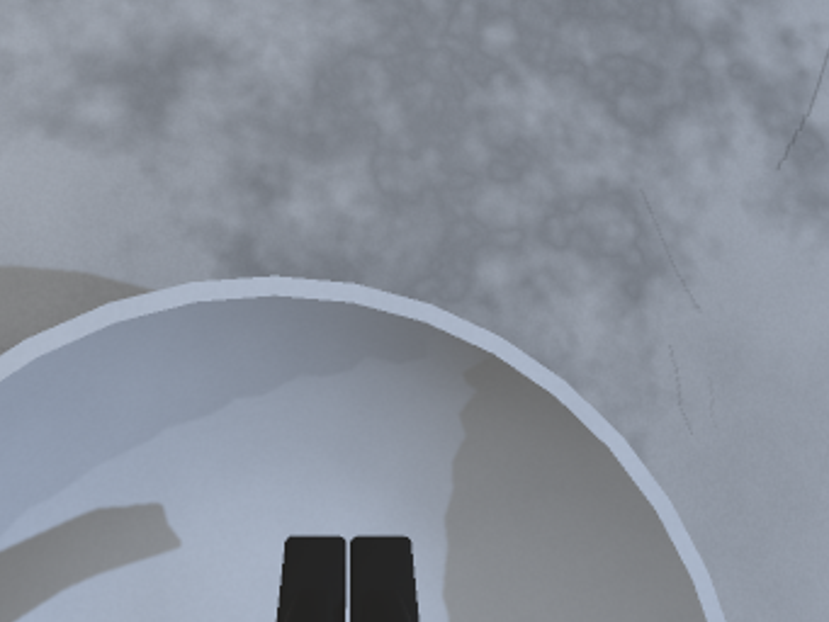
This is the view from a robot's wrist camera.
Query: Sideways distance, fingertips to the spot at column 696, row 202? No need to be exact.
Result: right: 7 centimeters
Query: How far ahead of your fingertips is the spot at column 696, row 202, counting only the way the gripper faces? No need to be exact.
Result: 7 centimeters
Query: What vertical offset, in the gripper frame, lies between the spot at column 696, row 202 and the gripper's approach axis? No need to be exact.
Result: up: 3 centimeters
